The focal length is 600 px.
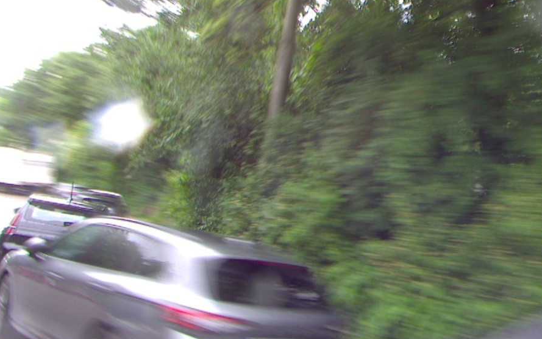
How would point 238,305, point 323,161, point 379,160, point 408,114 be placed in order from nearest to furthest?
point 238,305, point 408,114, point 379,160, point 323,161

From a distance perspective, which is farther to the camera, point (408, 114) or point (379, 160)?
point (379, 160)

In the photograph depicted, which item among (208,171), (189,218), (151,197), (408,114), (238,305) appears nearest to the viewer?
(238,305)

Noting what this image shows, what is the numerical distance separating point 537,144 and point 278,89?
6218 millimetres

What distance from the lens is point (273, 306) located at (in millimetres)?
4399

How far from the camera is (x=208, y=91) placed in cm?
1289

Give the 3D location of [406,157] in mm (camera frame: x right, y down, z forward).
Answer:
(1756, -169, 7761)

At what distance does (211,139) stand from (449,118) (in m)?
6.50

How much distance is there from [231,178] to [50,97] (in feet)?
214

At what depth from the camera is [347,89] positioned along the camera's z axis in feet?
34.5

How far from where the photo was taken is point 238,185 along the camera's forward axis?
41.4 ft

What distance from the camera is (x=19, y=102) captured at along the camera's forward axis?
77.5 metres

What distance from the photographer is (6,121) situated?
76971 mm

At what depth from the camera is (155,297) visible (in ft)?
14.3

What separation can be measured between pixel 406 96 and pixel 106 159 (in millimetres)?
45016

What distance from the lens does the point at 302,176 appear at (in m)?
10.5

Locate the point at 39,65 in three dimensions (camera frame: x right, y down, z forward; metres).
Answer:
(-25.16, -10.87, 76.09)

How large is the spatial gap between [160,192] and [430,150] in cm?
3554

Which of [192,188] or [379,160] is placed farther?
[192,188]

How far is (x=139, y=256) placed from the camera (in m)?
5.14

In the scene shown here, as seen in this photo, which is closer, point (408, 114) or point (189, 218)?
point (408, 114)

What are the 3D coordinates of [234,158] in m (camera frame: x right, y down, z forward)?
(-0.78, -0.23, 14.24)

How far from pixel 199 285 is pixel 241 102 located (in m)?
8.70
